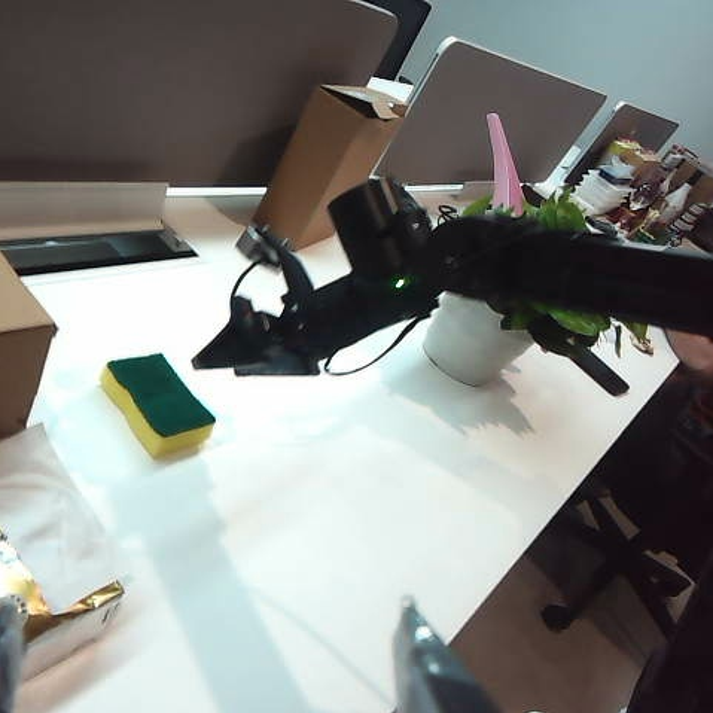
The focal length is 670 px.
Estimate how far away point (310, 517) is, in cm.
66.3
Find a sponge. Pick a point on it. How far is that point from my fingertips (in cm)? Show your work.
Where the fingertips would meet: pixel (207, 630), depth ≈ 9.5 cm
Sponge: pixel (165, 416), depth ≈ 63.8 cm
Ahead = object depth - fingertip depth = 63.8 - 9.5 = 54.3 cm
Right of the fingertips ≈ -9.2 cm
Down from the fingertips ≈ 1.6 cm
Distance = √(ahead² + right² + down²) = √(54.3² + (-9.2)² + 1.6²) = 55.1 cm
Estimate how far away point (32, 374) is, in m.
0.454
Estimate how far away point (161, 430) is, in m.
0.619
